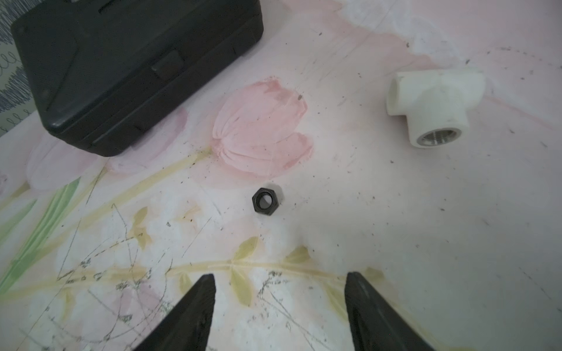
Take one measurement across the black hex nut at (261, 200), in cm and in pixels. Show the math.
Physical size ≈ 2.4 cm
Endpoints: (252, 198), (278, 204)
Apparent size = √((278 − 252)² + (204 − 198)²) = 27 px
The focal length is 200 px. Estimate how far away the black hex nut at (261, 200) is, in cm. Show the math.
Depth = focal length × physical size ÷ apparent size = 200 × 2.4 ÷ 27 = 17.8 cm
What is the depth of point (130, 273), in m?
0.180
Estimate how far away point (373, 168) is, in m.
0.181
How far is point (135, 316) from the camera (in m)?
0.168
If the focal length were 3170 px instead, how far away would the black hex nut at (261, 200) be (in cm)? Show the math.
Depth = focal length × physical size ÷ apparent size = 3170 × 2.4 ÷ 27 = 281.8 cm
